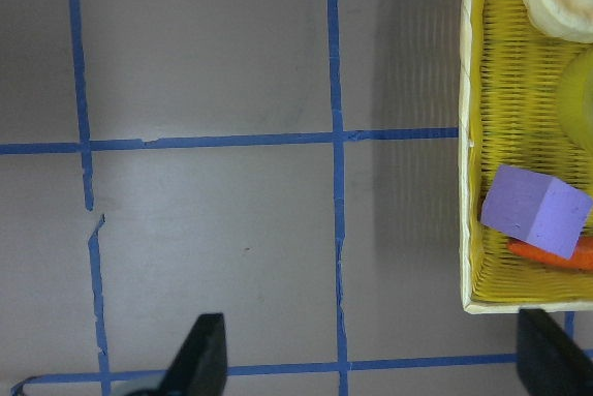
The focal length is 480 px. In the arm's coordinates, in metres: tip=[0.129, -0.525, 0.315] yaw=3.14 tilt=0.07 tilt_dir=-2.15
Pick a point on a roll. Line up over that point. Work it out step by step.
Roll: at (584, 80)
Spot straight below the gripper: (336, 193)
Gap right in the picture ≈ 0.219 m
Gap up in the picture ≈ 0.101 m
Picture right, in the arm's axes = (cos(yaw), sin(yaw)) = (cos(3.14), sin(3.14)) = (-1.000, 0.002)
Picture up, in the arm's axes = (-sin(yaw), cos(yaw)) = (-0.002, -1.000)
Move = gap right * picture right + gap up * picture up = 0.219 * (-1.000, 0.002) + 0.101 * (-0.002, -1.000) = (-0.219, -0.101) m
Target = tip + move = (0.129, -0.525) + (-0.219, -0.101) = (-0.090, -0.626) m
Length of the move = sqrt((-0.219)^2 + (-0.101)^2) = 0.241 m
Lined up already (within 0.02 m)? 0.241 >= 0.02, so no
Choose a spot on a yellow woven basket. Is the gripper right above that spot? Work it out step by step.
Yellow woven basket: at (512, 65)
Spot straight below the gripper: (336, 193)
Gap right in the picture ≈ 0.173 m
Gap up in the picture ≈ 0.120 m
Picture right, in the arm's axes = (cos(yaw), sin(yaw)) = (cos(3.14), sin(3.14)) = (-1.000, 0.002)
Picture up, in the arm's axes = (-sin(yaw), cos(yaw)) = (-0.002, -1.000)
Move = gap right * picture right + gap up * picture up = 0.173 * (-1.000, 0.002) + 0.120 * (-0.002, -1.000) = (-0.173, -0.120) m
Target = tip + move = (0.129, -0.525) + (-0.173, -0.120) = (-0.044, -0.645) m
Length of the move = sqrt((-0.173)^2 + (-0.120)^2) = 0.211 m
Lined up (within 0.02 m)? 0.211 >= 0.02, so no
